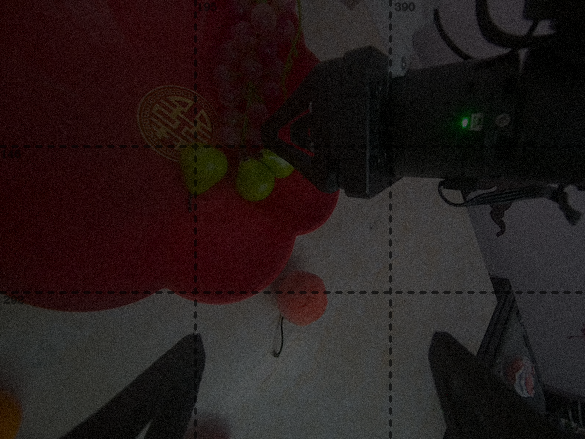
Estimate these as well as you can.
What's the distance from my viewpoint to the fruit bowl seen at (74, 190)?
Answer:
Estimated at 155 mm.
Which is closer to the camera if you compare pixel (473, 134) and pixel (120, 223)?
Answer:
That would be pixel (473, 134).
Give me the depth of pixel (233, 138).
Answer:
Approximately 200 mm.
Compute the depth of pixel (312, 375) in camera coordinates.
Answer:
Close to 238 mm.
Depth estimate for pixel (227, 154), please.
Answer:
About 214 mm.
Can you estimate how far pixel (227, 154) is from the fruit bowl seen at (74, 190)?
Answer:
Looks like 100 mm.
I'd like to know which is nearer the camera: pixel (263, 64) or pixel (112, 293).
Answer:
Pixel (112, 293) is nearer.
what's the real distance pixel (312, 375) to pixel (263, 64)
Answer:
Best guess: 262 mm.
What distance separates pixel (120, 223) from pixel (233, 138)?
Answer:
Estimated: 94 mm.
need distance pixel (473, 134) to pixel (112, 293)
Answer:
About 186 mm, straight-line.
